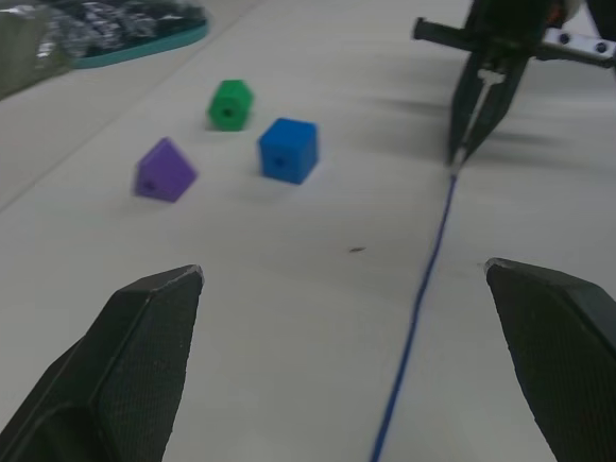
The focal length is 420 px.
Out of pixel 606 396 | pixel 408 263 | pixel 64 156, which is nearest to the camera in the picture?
pixel 606 396

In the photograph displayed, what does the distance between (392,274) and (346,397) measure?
6.8 cm

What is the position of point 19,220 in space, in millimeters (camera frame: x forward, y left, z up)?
(273, 190, 7)

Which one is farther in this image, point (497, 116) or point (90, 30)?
point (90, 30)

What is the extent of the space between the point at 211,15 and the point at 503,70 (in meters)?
0.439

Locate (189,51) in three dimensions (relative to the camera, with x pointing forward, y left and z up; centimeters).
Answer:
(47.4, 13.4, 20.3)

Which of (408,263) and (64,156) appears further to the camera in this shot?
(64,156)

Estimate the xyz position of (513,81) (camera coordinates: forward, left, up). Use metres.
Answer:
(0.252, -0.124, 0.090)

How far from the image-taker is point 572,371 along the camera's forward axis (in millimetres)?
69

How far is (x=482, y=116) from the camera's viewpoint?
0.846ft

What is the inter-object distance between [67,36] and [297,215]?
14.22 inches

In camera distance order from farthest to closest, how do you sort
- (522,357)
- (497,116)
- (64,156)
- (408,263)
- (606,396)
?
(64,156)
(497,116)
(408,263)
(522,357)
(606,396)

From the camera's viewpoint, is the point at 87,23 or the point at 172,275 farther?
the point at 87,23

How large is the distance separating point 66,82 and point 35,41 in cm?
5.0

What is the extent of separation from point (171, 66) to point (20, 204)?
233 mm

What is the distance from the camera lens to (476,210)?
23.8cm

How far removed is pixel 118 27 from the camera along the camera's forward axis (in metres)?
0.454

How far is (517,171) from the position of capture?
259mm

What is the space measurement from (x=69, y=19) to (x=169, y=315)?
0.519 meters

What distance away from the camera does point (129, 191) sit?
0.281 meters

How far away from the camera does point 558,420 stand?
0.073 m

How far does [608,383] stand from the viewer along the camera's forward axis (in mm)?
61

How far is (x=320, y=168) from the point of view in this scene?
281 millimetres
